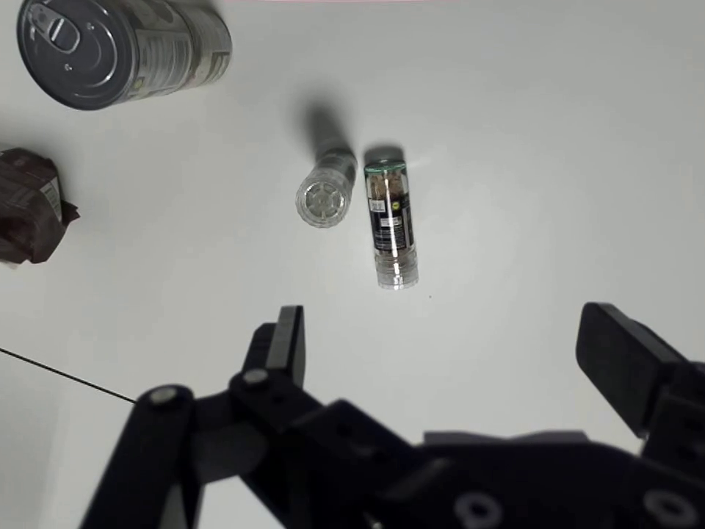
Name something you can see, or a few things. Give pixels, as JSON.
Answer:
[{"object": "slim clear-glass bottle", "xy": [391, 220]}, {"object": "similar clear-glass cylinder", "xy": [328, 189]}]

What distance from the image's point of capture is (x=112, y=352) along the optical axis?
655 mm

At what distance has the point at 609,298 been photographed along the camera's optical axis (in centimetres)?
57.1

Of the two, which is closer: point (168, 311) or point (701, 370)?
point (701, 370)

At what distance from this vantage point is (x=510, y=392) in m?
0.630

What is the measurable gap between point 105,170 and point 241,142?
0.531 ft

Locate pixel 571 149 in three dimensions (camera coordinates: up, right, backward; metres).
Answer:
(0.116, 0.220, -0.510)

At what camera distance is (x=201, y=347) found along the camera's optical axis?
0.637 metres

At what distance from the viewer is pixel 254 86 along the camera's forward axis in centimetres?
50.8

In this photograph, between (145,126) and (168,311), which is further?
(168,311)

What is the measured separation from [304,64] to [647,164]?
0.358m

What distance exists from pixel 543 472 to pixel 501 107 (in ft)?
1.547

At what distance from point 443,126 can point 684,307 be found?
342mm

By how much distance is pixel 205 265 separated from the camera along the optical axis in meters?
0.593

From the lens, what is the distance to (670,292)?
56.4 centimetres

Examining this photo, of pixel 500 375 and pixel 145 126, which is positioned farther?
pixel 500 375

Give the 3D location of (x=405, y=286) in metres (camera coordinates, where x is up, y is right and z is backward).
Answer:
(-0.023, 0.056, -0.540)

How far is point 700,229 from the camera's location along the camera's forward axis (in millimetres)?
533
